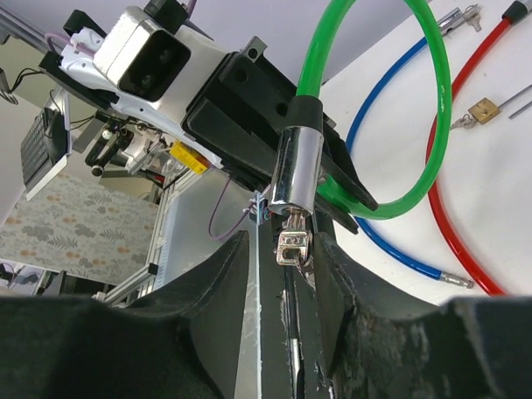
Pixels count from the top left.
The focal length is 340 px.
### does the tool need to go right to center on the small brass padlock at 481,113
Yes

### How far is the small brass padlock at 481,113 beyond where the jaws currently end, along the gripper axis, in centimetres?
Close to 28.3cm.

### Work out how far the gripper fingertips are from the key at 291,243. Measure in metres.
I'd put it at 0.007m.

